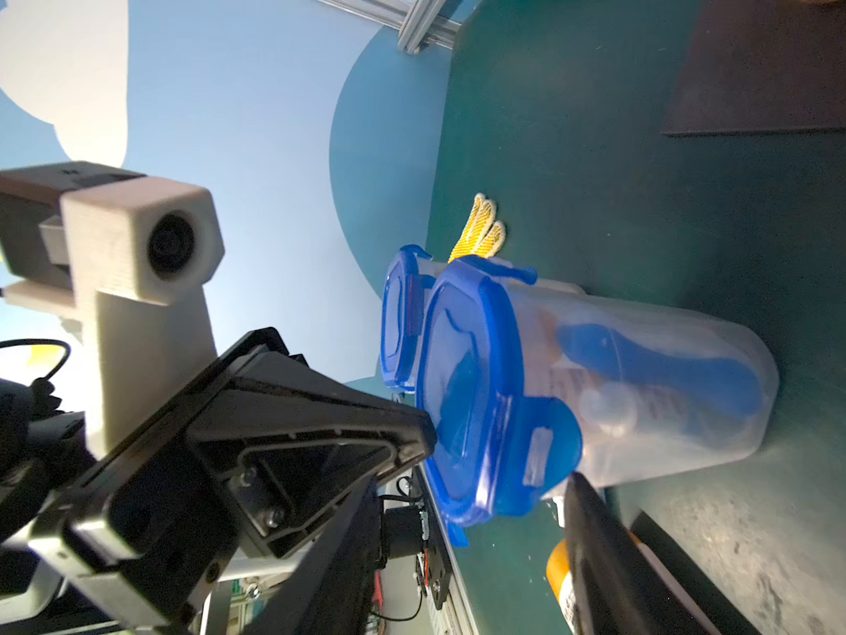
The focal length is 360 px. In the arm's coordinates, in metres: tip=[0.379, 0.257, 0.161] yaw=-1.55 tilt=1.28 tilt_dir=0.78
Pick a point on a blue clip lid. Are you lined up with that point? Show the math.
Blue clip lid: pixel (404, 281)
Where the gripper would land if lowered vertically: (790, 471)
Offset right in the image ≈ -0.105 m
Offset up in the image ≈ 0.093 m
Image right, in the arm's axes = (cos(yaw), sin(yaw)) = (cos(-1.55), sin(-1.55)) = (0.021, -1.000)
Image up, in the arm's axes = (-sin(yaw), cos(yaw)) = (1.000, 0.021)
Move = offset right × image right + offset up × image up = -0.105 × (0.021, -1.000) + 0.093 × (1.000, 0.021) = (0.091, 0.107) m
New position = tip + move = (0.379, 0.257) + (0.091, 0.107) = (0.470, 0.364) m
Distance to move = √(0.091² + 0.107²) = 0.140 m
Lined up (within 0.02 m)? 0.140 ≥ 0.02, so no
